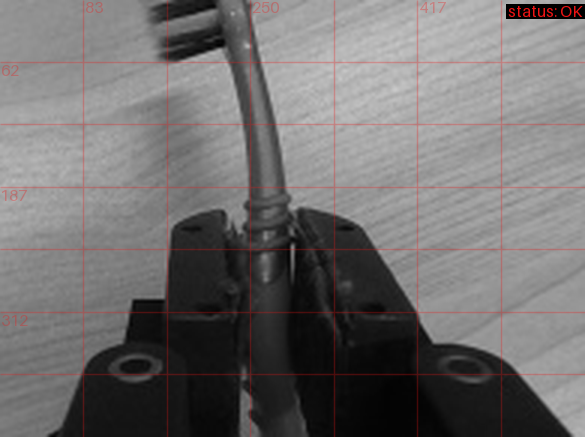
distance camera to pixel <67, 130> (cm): 14.2
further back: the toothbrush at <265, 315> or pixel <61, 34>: pixel <61, 34>
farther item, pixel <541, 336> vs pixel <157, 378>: pixel <541, 336>
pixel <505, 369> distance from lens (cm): 7.6
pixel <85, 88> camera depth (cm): 14.5
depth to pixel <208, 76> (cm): 15.2
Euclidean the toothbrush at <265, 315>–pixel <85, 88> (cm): 7.9
